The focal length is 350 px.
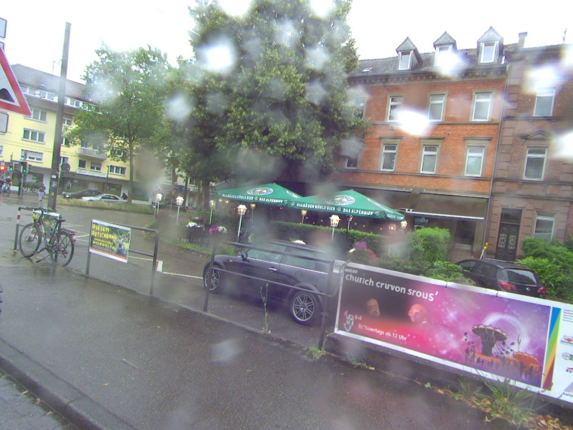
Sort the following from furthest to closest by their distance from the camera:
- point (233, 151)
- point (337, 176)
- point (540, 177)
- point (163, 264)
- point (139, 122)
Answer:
point (139, 122) → point (337, 176) → point (540, 177) → point (233, 151) → point (163, 264)

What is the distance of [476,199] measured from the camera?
2194 cm

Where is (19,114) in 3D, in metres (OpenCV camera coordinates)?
(-3.16, -1.14, 4.32)

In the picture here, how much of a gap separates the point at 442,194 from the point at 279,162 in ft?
36.5

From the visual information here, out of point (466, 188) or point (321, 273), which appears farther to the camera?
point (466, 188)

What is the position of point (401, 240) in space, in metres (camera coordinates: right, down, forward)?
(3.86, 0.85, 11.71)

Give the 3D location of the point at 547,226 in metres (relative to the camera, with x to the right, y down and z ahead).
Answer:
(15.82, 0.66, 20.88)

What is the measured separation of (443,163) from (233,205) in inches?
705

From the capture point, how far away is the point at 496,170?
21748mm

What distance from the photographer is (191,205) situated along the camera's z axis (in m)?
69.4

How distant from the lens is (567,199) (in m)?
19.7

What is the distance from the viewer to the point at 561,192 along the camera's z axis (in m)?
19.9

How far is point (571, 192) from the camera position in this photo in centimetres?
1972

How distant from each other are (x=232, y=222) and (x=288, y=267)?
16967 mm

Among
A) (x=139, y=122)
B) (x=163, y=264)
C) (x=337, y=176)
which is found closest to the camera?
(x=163, y=264)

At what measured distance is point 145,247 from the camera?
592 inches

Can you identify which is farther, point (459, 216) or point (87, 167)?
point (87, 167)

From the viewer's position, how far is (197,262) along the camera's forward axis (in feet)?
41.9

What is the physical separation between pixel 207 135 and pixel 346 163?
1108 centimetres

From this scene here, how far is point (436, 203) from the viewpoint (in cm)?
2240

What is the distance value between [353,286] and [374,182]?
1974 cm

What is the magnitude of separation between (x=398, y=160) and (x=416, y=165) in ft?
4.39

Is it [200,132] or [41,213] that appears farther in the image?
[200,132]
